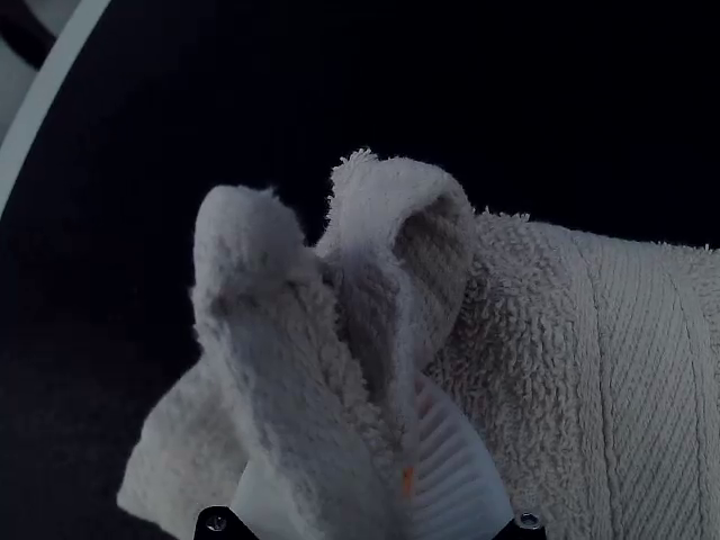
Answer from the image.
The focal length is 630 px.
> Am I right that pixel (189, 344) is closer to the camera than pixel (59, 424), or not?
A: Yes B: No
A
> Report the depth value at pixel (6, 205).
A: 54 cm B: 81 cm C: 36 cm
A
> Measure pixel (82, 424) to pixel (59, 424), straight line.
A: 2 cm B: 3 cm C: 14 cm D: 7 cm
B
